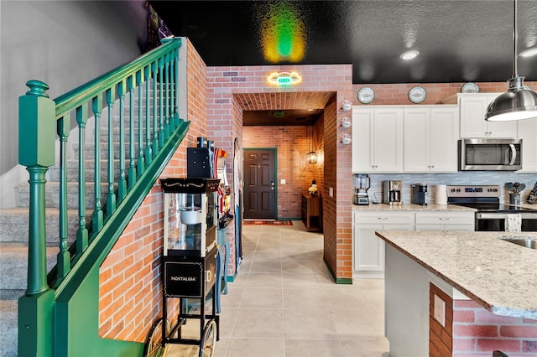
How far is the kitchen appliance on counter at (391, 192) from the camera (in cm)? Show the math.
Edge pixels: (392, 180), (392, 204)
Physical size ~ 36.4 cm
Size in pixels = 204 - 180 = 24 px
Focal length ~ 260 px
Depth = focal length * physical size / size in pixels = 260 * 36.4 / 24 = 394.3 cm
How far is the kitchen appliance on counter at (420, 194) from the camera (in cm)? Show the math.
Edge pixels: (419, 183), (419, 205)
Physical size ~ 31.8 cm
Size in pixels = 205 - 183 = 22 px
Depth = focal length * physical size / size in pixels = 260 * 31.8 / 22 = 375.8 cm
